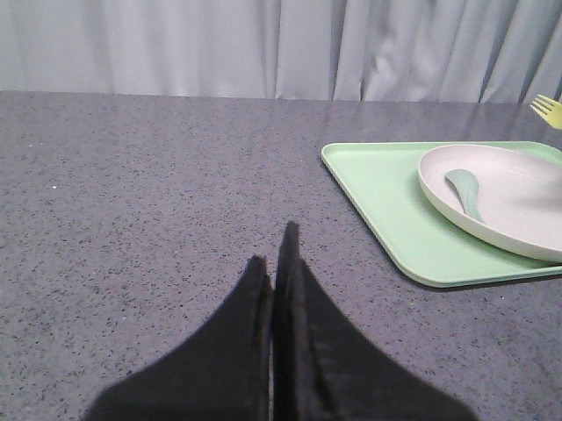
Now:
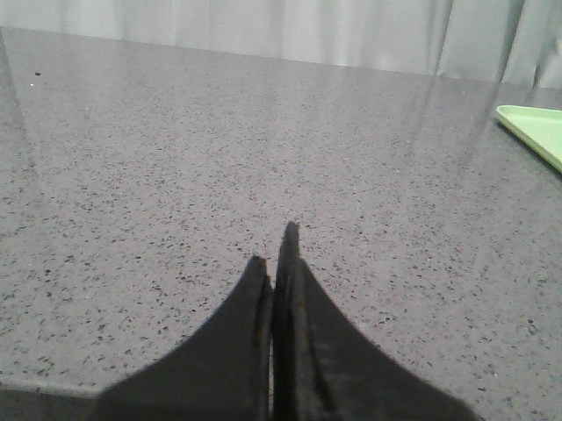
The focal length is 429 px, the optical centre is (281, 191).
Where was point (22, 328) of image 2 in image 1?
out of view
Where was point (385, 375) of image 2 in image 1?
on the gripper
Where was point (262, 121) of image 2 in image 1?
[87, 209]
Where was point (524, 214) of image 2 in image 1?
[336, 291]
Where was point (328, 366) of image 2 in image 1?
on the gripper
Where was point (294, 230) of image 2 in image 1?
on the gripper
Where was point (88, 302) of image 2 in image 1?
out of view
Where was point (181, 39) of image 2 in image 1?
out of view
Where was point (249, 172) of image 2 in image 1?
[69, 301]
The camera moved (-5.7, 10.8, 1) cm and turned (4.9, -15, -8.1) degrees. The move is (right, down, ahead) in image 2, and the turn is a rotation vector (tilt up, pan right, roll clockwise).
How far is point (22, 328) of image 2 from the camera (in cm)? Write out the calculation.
Match in image 1: out of view, so can't triangulate
Depth: about 18.3 cm
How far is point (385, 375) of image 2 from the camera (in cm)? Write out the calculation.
Match in image 1: it moves with the camera, so can't triangulate
Depth: about 6.7 cm
